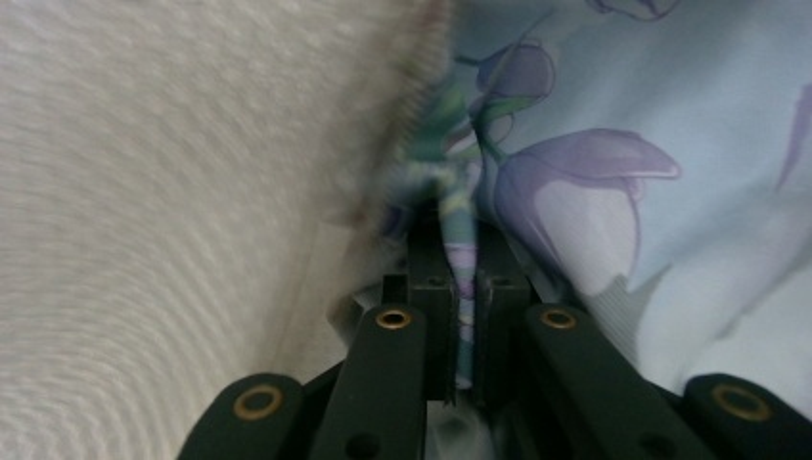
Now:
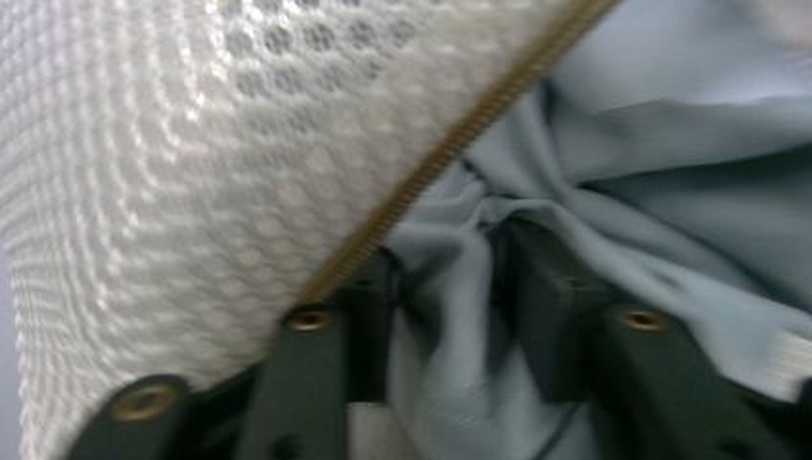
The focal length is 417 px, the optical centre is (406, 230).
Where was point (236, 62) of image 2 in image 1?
moved
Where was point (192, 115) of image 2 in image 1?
moved
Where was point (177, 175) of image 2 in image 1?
moved
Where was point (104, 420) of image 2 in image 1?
on the gripper
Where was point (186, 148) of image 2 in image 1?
moved
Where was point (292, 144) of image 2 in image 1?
moved
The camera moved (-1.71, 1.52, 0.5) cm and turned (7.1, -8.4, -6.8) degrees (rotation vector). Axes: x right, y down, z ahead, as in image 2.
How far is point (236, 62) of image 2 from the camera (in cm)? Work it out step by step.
In image 1: it moved, so can't triangulate
Depth ≈ 7.7 cm
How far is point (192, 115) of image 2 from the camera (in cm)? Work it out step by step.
In image 1: it moved, so can't triangulate
Depth ≈ 8.0 cm
